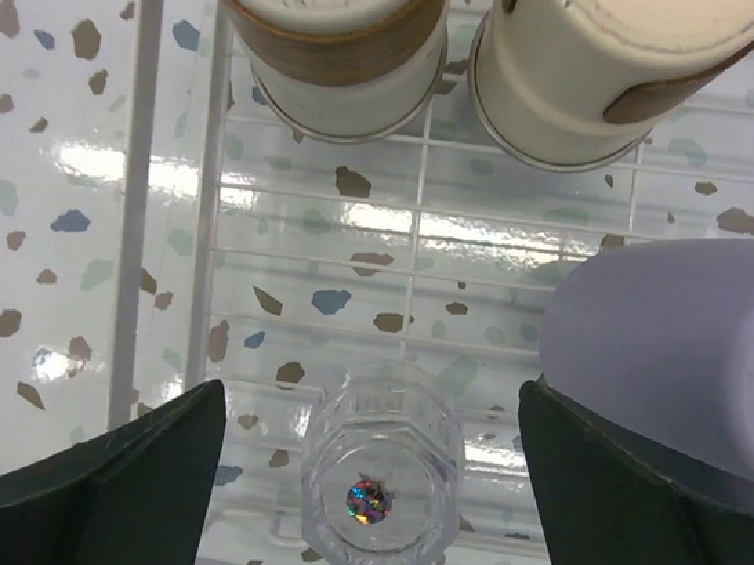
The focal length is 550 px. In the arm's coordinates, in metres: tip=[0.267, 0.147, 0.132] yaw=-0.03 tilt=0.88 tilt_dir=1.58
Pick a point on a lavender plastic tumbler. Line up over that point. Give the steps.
Lavender plastic tumbler: pixel (675, 339)
Where the gripper would land: (386, 368)
Error right in the picture ~ 0.075 m
Error up in the picture ~ 0.015 m
Picture right, in the arm's axes = (cos(yaw), sin(yaw)) = (cos(-0.03), sin(-0.03)) = (1.000, -0.030)
Picture up, in the arm's axes = (-sin(yaw), cos(yaw)) = (0.030, 1.000)
Move = error right * picture right + error up * picture up = 0.075 * (1.000, -0.030) + 0.015 * (0.030, 1.000) = (0.075, 0.013) m
Goal = tip + move = (0.267, 0.147) + (0.075, 0.013) = (0.342, 0.160) m
Distance to move = sqrt(0.075**2 + 0.013**2) = 0.076 m
Lined up to begin with (within 0.02 m)? 0.076 >= 0.02, so no
